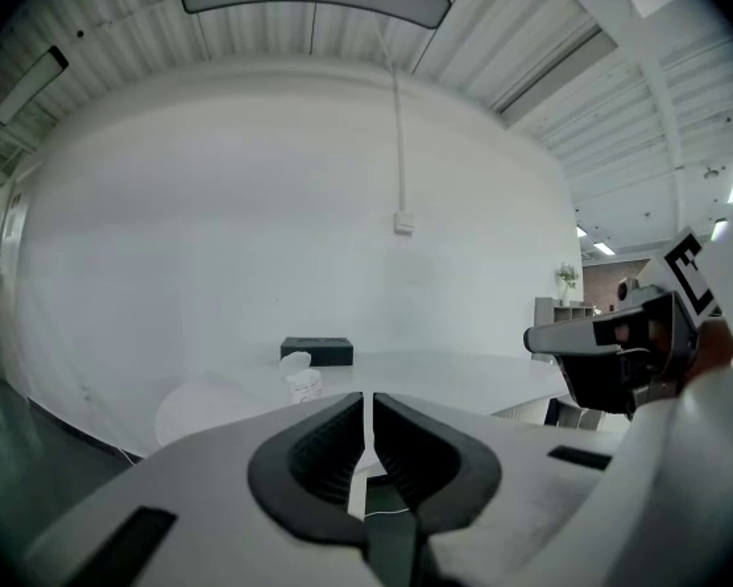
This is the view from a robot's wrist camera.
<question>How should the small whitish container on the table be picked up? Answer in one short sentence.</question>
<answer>Grip it gently around its sides and keep it upright.</answer>
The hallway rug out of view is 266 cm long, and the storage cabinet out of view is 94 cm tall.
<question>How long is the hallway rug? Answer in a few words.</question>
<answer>266 cm</answer>
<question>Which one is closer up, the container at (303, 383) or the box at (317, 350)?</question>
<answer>container</answer>
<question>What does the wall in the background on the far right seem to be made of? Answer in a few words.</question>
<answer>Reddish brick</answer>
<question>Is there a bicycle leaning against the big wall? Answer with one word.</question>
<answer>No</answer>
